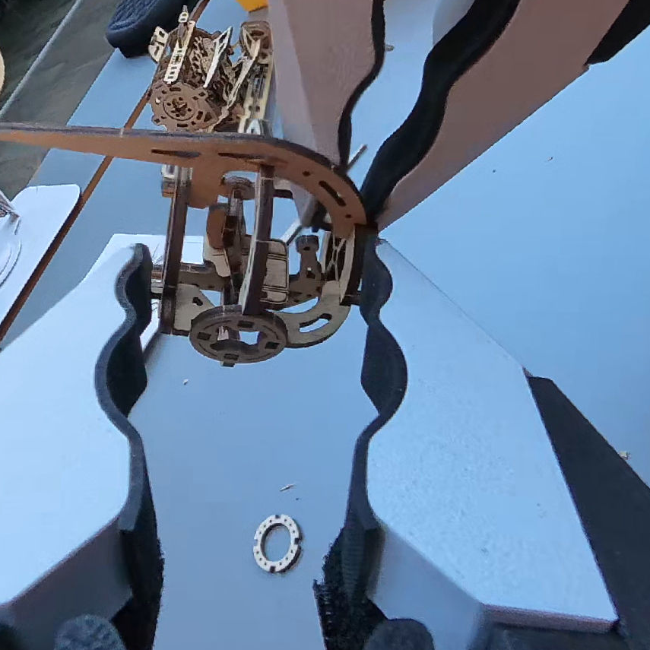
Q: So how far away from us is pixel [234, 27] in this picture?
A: 60.6 centimetres
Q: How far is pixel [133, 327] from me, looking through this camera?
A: 10.2 centimetres
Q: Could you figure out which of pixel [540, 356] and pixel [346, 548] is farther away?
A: Pixel [540, 356]
